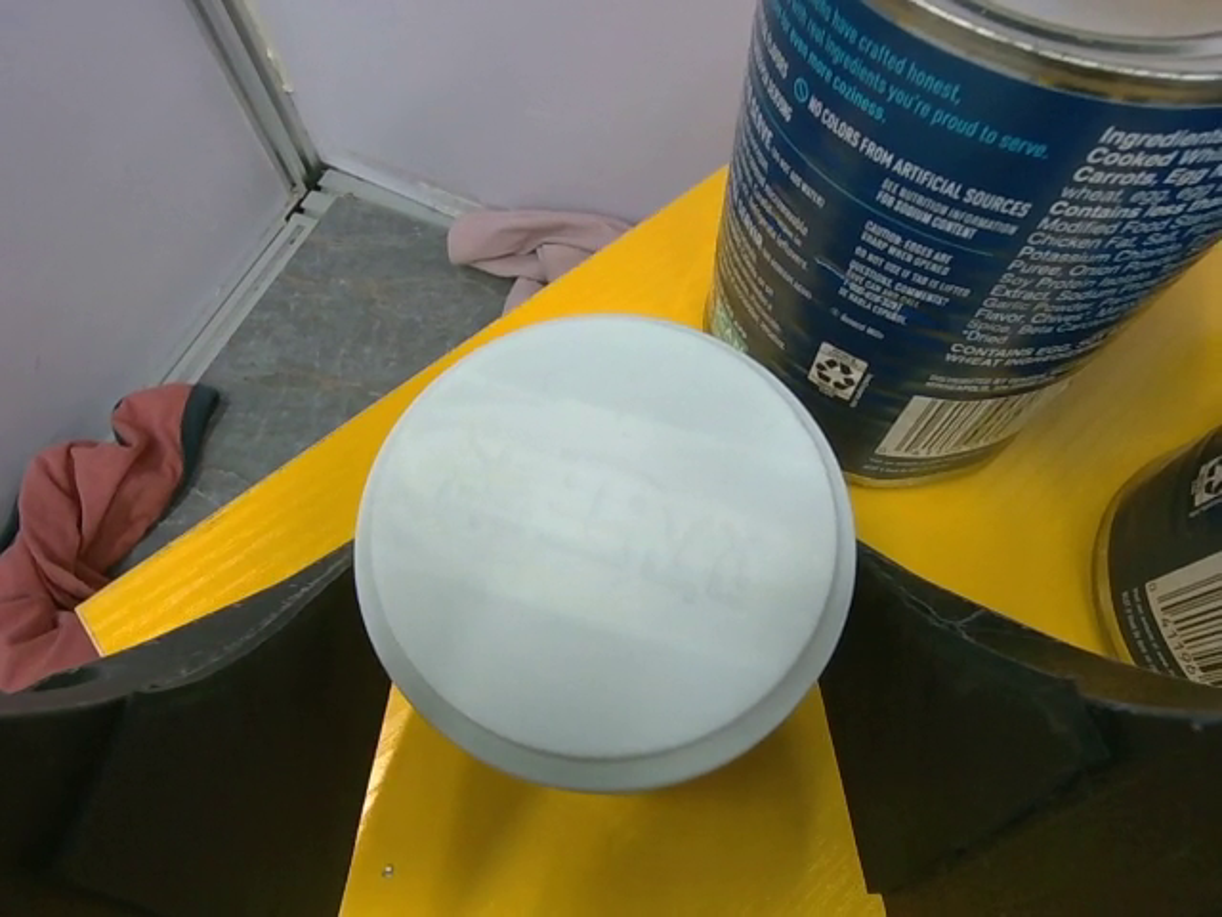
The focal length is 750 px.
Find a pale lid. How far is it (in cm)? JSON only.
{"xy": [604, 530], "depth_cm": 9.5}
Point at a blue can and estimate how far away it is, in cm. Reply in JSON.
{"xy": [969, 180], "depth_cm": 9.4}
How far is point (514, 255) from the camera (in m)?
0.610
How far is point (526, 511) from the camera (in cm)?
9.6
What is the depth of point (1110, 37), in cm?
8.0
